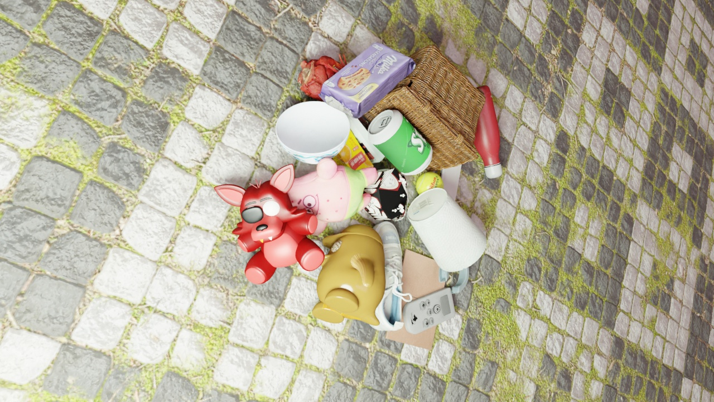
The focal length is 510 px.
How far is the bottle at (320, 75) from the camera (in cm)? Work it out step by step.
Edges: (341, 54), (311, 97)
True size parallel to the image plane: about 11.0 cm
Apparent size = sqrt((341 - 311)^2 + (97 - 54)^2) = 52 px
Distance = focal length * true size / apparent size = 510 * 11.0 / 52 = 107.9 cm
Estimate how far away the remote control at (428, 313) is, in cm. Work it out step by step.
Edges: (403, 322), (453, 300)
True size parallel to the image plane: about 12.9 cm
Apparent size = sqrt((453 - 403)^2 + (322 - 300)^2) = 55 px
Distance = focal length * true size / apparent size = 510 * 12.9 / 55 = 119.6 cm
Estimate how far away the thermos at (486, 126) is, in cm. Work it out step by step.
Edges: (484, 85), (490, 178)
True size parallel to the image plane: about 24.4 cm
Apparent size = sqrt((490 - 484)^2 + (178 - 85)^2) = 93 px
Distance = focal length * true size / apparent size = 510 * 24.4 / 93 = 133.8 cm
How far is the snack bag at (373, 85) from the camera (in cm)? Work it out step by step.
Edges: (343, 110), (408, 56)
True size parallel to the image plane: about 17.0 cm
Apparent size = sqrt((408 - 343)^2 + (110 - 56)^2) = 85 px
Distance = focal length * true size / apparent size = 510 * 17.0 / 85 = 102.0 cm
